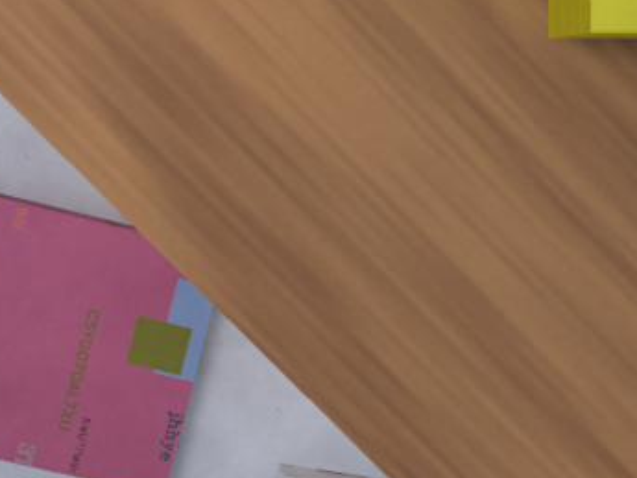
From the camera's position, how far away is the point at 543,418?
354 millimetres

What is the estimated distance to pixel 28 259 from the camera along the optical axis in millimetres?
746

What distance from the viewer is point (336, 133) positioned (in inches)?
13.45

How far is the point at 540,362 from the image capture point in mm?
353

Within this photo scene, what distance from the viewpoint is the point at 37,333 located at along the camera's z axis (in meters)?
0.751

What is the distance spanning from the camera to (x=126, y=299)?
0.754m

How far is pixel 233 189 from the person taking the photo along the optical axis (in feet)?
1.116

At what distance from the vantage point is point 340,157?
342 millimetres

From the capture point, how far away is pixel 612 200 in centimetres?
35.1
